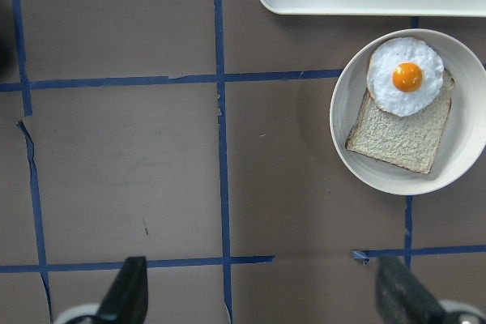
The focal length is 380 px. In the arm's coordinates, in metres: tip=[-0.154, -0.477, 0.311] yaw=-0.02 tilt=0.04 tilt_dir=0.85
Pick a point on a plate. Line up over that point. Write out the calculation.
Plate: pixel (463, 139)
Going straight down, the gripper lands at: (234, 155)
Error right in the picture ≈ 0.287 m
Error up in the picture ≈ 0.015 m
Picture right, in the arm's axes = (cos(yaw), sin(yaw)) = (cos(-0.02), sin(-0.02)) = (1.000, -0.020)
Picture up, in the arm's axes = (-sin(yaw), cos(yaw)) = (0.020, 1.000)
Move = error right * picture right + error up * picture up = 0.287 * (1.000, -0.020) + 0.015 * (0.020, 1.000) = (0.287, 0.009) m
Target = tip + move = (-0.154, -0.477) + (0.287, 0.009) = (0.133, -0.468) m
Length of the move = sqrt(0.287^2 + 0.009^2) = 0.287 m
Lined up before moving (within 0.02 m)? 0.287 >= 0.02, so no
